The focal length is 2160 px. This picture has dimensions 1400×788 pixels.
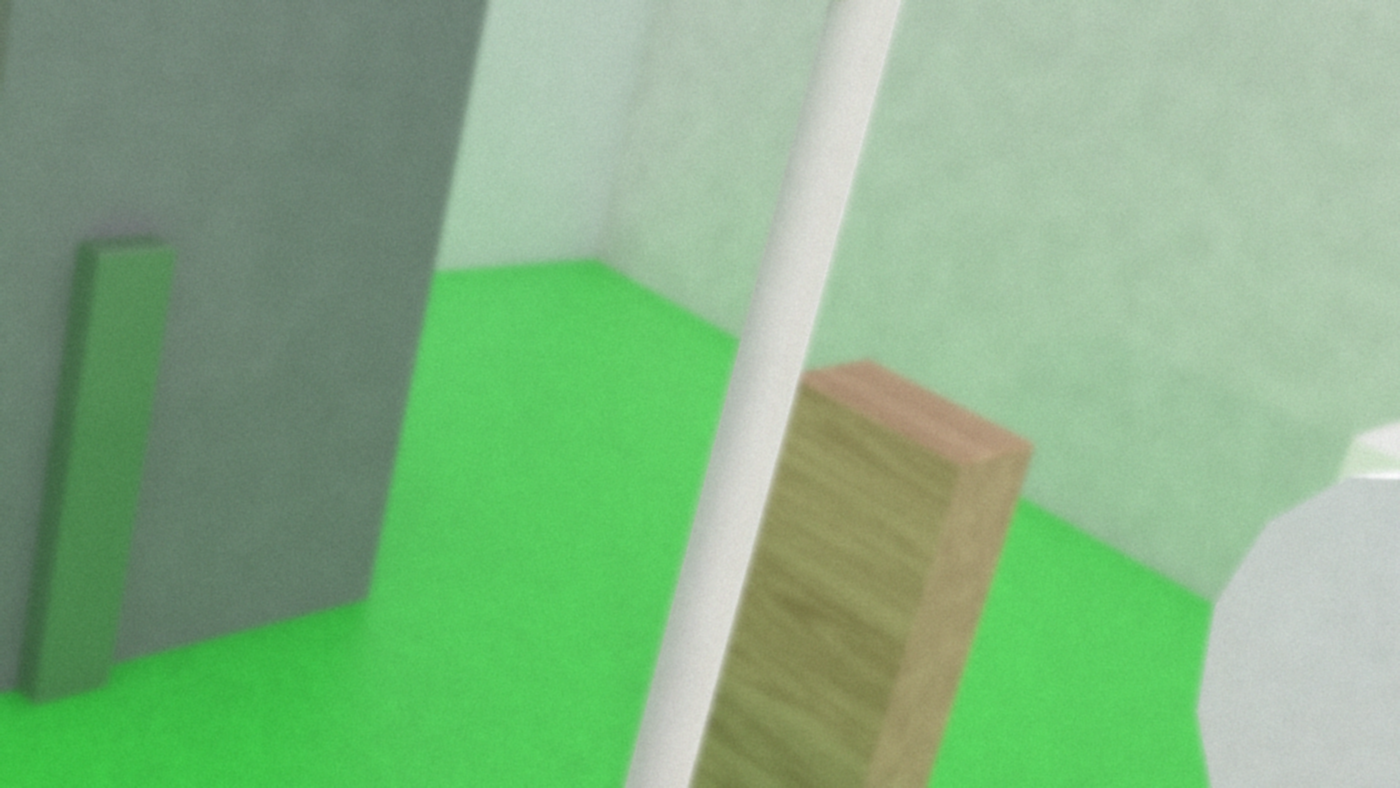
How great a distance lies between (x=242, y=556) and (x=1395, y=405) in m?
1.592

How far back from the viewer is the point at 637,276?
3.988m

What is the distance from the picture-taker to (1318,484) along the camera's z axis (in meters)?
3.086

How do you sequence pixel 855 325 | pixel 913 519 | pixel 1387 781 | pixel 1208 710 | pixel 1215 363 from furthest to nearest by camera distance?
1. pixel 855 325
2. pixel 1215 363
3. pixel 913 519
4. pixel 1208 710
5. pixel 1387 781

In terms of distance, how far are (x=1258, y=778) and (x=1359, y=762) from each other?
26 millimetres

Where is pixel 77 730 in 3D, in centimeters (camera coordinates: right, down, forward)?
(-63.7, 34.4, 221.1)

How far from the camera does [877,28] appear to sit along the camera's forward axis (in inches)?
11.53

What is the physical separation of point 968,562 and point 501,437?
1.575 meters

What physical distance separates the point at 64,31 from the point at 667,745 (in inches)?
69.81

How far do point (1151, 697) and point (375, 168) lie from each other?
127.3cm

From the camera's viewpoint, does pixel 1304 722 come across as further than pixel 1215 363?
No

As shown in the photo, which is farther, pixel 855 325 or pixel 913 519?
pixel 855 325

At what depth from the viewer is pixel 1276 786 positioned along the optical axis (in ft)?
1.424

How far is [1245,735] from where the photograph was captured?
440mm

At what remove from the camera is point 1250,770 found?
1.442ft

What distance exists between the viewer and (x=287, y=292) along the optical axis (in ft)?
7.557

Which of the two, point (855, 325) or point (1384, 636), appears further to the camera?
point (855, 325)

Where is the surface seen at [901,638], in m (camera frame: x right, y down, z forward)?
(0.155, 0.188, 1.660)

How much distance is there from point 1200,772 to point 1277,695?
93.26 inches

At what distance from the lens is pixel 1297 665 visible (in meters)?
0.429

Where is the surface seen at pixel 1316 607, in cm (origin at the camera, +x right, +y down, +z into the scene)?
(12.1, 4.2, 42.5)

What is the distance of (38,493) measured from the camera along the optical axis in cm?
216.3

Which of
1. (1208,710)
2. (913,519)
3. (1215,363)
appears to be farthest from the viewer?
(1215,363)
